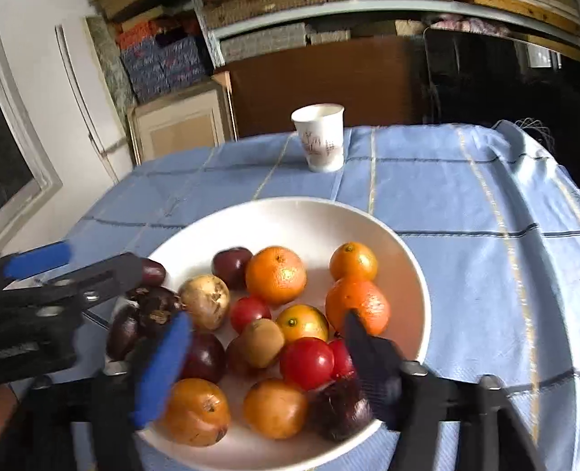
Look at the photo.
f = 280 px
How far away does the surface at (78,116) sit from the point where this was shot in meters? Leave out the unit.
1.031
If you measured straight from the surface at (110,55) to the surface at (186,181) with a ruler, what would you get in meters? Leave out the unit.
1.395
Please estimate how far the surface at (468,114) lies from the surface at (58,159). [meters] Leave out the unit.
1.832
Is the distance from the camera to the surface at (468,114) greater than the distance to the surface at (417,118)? Yes or no?
No.
Compute the norm of the vector from the surface at (413,281) to the surface at (417,118). [meters] Leave out the unit.
1.089
